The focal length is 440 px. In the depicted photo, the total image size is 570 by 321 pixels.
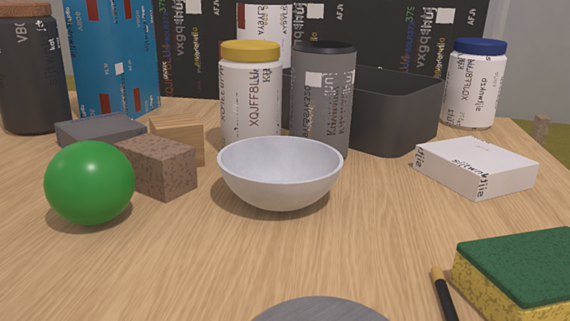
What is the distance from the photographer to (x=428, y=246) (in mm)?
333

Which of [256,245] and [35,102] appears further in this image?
[35,102]

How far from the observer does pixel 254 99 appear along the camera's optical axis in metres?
0.443

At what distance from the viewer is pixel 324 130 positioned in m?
0.452

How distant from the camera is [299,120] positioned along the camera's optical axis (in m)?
0.457

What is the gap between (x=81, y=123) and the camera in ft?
1.629

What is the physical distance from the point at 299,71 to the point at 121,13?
258mm

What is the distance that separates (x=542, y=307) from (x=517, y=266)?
0.091 ft

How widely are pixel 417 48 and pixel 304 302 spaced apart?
75.8 cm

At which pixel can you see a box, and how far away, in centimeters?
[161,166], 37.1 centimeters

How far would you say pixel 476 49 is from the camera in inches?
21.89

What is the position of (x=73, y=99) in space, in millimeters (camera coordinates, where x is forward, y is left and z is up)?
(685, 328, 94)

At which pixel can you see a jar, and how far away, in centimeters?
(250, 90), 43.9 centimeters

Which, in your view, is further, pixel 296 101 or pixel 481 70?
pixel 481 70

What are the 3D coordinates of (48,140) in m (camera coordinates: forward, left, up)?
(0.519, 0.278, 0.024)

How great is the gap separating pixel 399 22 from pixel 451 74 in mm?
311

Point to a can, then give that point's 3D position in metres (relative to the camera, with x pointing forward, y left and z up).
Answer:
(322,92), at (0.436, -0.037, 0.068)

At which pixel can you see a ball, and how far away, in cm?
(89, 182), 31.4 cm

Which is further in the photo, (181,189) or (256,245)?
(181,189)

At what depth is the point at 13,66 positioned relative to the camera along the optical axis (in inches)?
19.41

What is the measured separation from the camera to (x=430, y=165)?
1.460ft
